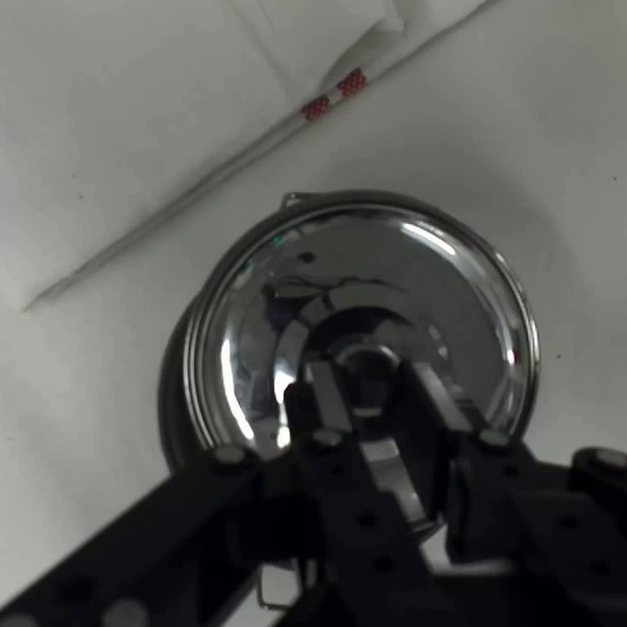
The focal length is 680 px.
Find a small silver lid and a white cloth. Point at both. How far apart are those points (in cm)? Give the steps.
Small silver lid: pixel (362, 282), depth ≈ 18.3 cm
White cloth: pixel (71, 109), depth ≈ 21.7 cm
Gap in the image plane ≈ 10.5 cm
Depth gap = 21.7 − 18.3 = 3.4 cm
Total distance = √(gap in the image plane² + depth gap²) = √(10.5² + 3.4²) = 11.0 cm
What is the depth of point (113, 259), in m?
0.231
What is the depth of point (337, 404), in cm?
14.7
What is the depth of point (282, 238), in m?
0.184
